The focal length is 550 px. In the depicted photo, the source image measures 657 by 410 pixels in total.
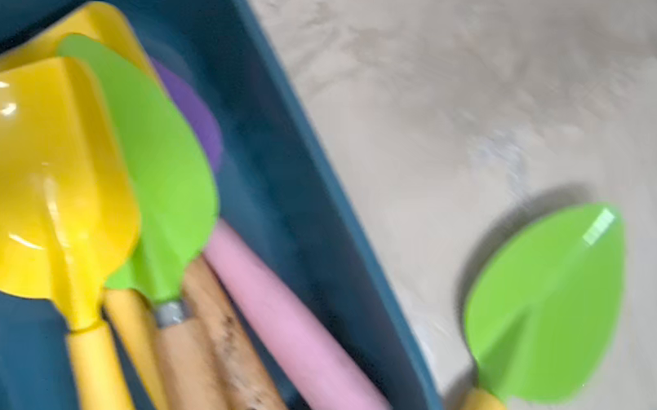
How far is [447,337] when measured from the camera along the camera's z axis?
0.295 metres

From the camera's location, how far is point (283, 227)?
10.16 inches

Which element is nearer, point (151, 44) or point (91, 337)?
point (91, 337)

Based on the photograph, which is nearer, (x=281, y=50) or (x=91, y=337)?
(x=91, y=337)

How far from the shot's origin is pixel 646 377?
0.334 meters

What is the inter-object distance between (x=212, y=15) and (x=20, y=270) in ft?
0.407

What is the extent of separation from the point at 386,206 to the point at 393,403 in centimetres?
9.0

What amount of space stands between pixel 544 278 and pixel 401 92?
112 mm

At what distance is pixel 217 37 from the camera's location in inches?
9.20

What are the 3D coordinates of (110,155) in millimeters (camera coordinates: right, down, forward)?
(-84, -18, 198)

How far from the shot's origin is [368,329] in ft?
0.760

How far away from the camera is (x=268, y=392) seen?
235 millimetres

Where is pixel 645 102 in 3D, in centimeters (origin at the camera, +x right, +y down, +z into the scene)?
(17.6, -5.8, 35.2)

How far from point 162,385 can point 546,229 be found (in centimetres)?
20.3

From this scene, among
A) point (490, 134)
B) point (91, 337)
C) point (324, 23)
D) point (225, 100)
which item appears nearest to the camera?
point (91, 337)

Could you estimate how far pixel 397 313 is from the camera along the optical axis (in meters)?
0.213

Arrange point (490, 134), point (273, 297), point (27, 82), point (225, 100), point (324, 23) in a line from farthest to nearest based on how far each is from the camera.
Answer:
point (490, 134) → point (324, 23) → point (225, 100) → point (273, 297) → point (27, 82)

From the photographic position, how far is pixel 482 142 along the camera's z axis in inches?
12.25

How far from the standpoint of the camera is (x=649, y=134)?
13.79 inches

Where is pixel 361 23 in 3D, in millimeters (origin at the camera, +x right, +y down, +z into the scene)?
(15, -91, 290)

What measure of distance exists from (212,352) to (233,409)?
0.089ft

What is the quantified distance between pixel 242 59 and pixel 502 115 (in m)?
0.159

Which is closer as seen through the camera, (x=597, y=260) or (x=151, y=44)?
(x=151, y=44)
